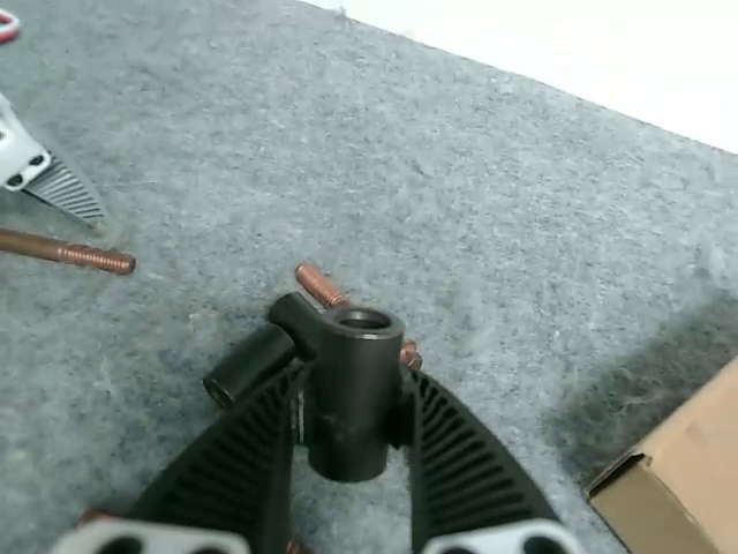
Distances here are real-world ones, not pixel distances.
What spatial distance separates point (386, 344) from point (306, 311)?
10.8 cm

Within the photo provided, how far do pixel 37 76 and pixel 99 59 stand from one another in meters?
0.041

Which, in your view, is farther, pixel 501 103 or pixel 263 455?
pixel 501 103

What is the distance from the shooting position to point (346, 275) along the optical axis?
25.2 centimetres

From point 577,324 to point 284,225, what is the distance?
0.504 feet

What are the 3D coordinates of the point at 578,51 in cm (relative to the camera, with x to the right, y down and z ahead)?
(14.6, -16.8, 39.0)

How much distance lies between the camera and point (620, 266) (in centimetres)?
28.4

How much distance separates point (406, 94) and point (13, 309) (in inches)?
10.79

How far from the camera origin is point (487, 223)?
0.292m

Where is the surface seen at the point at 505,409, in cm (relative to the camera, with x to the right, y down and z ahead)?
(5.1, 5.4, 21.5)

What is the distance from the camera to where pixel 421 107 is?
0.365m

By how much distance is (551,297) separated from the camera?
26.2 centimetres

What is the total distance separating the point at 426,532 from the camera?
8.1 cm

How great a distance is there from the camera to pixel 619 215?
1.032 ft

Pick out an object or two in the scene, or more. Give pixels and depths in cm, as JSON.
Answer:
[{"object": "sleeve", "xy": [344, 403], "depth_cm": 11.5}]

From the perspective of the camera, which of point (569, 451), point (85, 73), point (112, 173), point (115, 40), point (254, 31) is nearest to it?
point (569, 451)

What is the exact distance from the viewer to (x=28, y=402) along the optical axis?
189mm

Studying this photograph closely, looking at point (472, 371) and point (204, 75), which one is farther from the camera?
point (204, 75)
